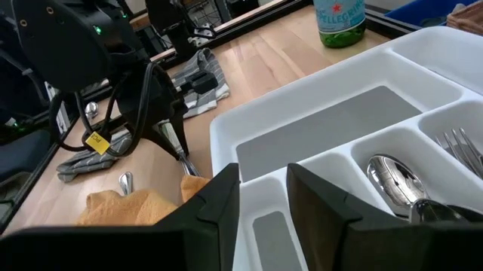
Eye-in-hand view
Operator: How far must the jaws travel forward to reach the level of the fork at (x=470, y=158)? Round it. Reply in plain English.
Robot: The fingertips would draw level with the fork at (x=470, y=158) after a forward move of 0.08 m.
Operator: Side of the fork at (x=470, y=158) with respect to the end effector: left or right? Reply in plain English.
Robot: Relative to the end effector, the fork at (x=470, y=158) falls on the right.
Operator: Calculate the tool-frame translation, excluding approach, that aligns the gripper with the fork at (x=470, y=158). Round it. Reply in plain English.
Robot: In the gripper's own frame, pointing the fingers straight at the fork at (x=470, y=158) calls for a shift of 0.18 m right and 0.03 m down.
